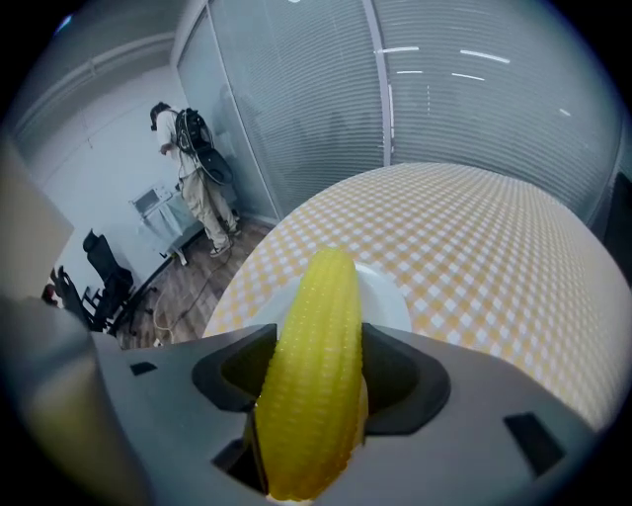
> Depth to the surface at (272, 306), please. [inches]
Roughly 5.1 in from the viewpoint.
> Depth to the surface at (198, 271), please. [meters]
I'd say 1.434 m.
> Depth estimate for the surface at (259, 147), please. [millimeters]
I'd say 1023 mm.
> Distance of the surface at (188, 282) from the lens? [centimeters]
Close to 134.0 cm.
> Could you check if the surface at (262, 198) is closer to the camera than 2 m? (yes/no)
Yes.
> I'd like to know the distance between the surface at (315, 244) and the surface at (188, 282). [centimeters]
Looks like 186.7 cm.
